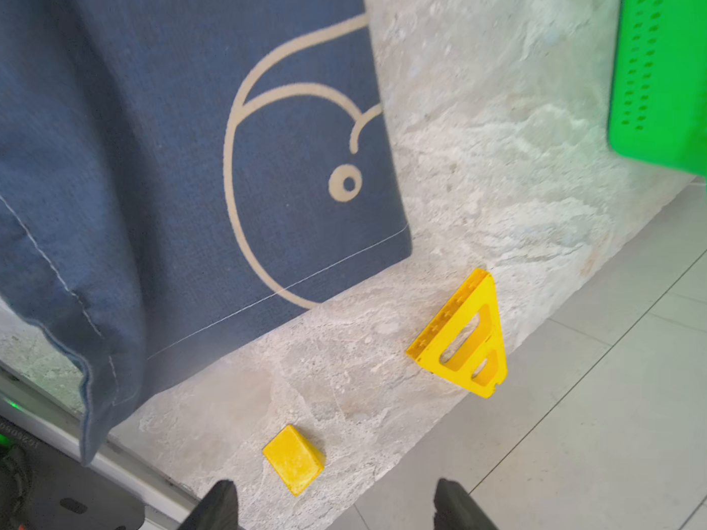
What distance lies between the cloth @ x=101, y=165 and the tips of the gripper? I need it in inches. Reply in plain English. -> Measured at the fingertips, my distance to the cloth @ x=101, y=165 is 5.7 inches.
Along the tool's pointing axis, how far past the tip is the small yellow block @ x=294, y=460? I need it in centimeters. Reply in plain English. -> The approach-axis offset between the TCP and the small yellow block @ x=294, y=460 is 12.1 centimeters.
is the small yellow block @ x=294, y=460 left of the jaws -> Yes.
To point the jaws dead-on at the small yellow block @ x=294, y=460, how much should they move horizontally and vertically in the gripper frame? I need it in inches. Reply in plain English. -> To line the gripper up with the small yellow block @ x=294, y=460 in its own frame, it should move 1.4 inches left and 5.4 inches down.
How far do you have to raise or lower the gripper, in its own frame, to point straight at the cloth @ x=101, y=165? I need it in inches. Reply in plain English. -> For the arm to point straight at the cloth @ x=101, y=165, its up/down shift in the end effector's frame is 2.8 inches up.
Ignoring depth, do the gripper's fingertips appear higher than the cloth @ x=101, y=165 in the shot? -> No.
